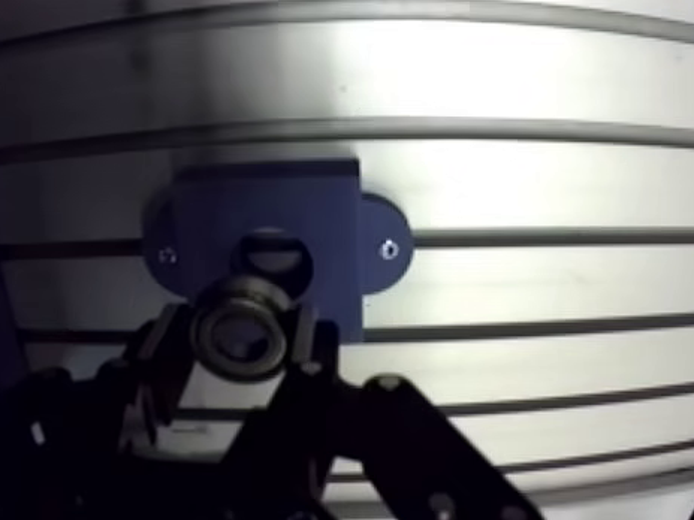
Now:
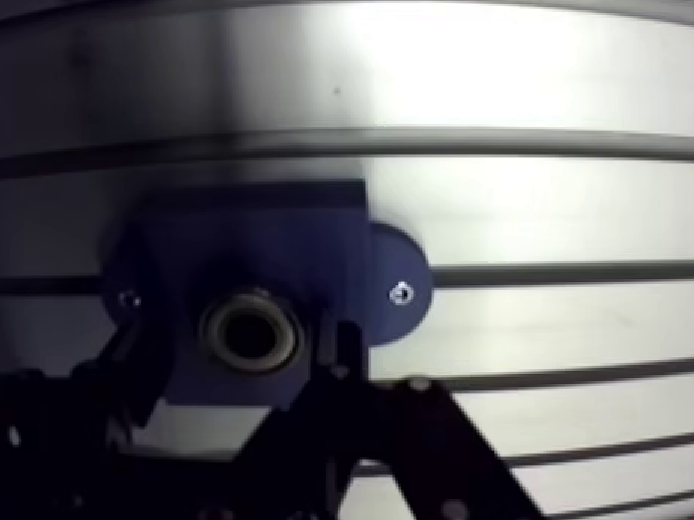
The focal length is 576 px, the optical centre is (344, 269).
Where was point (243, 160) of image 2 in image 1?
[264, 143]
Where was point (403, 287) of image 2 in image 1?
[389, 244]
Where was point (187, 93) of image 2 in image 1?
[225, 89]
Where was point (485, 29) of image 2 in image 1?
[457, 40]
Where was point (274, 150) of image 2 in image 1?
[290, 135]
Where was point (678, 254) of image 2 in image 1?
[626, 223]
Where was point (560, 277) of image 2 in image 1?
[525, 241]
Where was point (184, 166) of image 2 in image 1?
[221, 147]
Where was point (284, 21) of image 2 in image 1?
[304, 34]
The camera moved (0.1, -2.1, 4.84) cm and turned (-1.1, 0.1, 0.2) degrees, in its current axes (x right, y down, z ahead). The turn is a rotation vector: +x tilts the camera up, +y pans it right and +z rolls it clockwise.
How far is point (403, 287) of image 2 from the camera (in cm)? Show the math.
Match in image 1: (389, 244)
Lens distortion: small
Corrected for the turn = (389, 244) rotated by (1.1, -0.1, -0.2) degrees = (388, 233)
Disparity in y = 233 − 287 = -54 px
Pixels from centre = 233 − 269 = -36 px
Depth = (focal length × move down − pixels from centre × move ahead) ÷ disparity = (576 × (-2.1) − (-36) × 4.84) ÷ (-54) = (-1209.6 − (-174.24)) ÷ (-54) = -1035.36 ÷ (-54) = 19.2 cm
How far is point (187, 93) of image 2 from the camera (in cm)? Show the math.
Match in image 1: (225, 89)
Lens distortion: too large to triangulate
Estimated depth ≈ 17.1 cm
